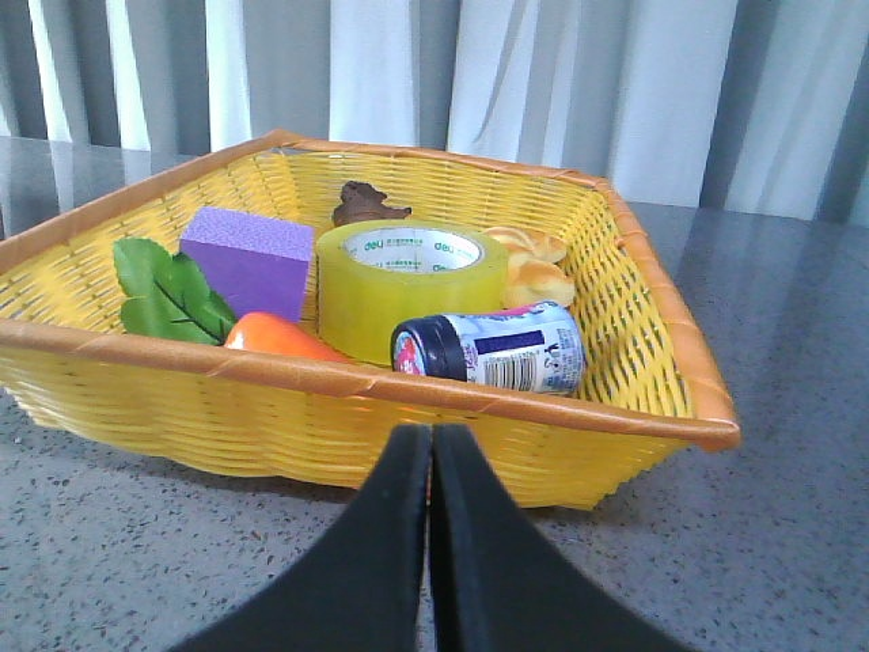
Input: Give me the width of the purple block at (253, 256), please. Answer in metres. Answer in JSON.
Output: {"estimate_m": 0.055}
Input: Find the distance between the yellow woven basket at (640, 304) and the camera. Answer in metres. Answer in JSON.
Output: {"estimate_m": 0.329}
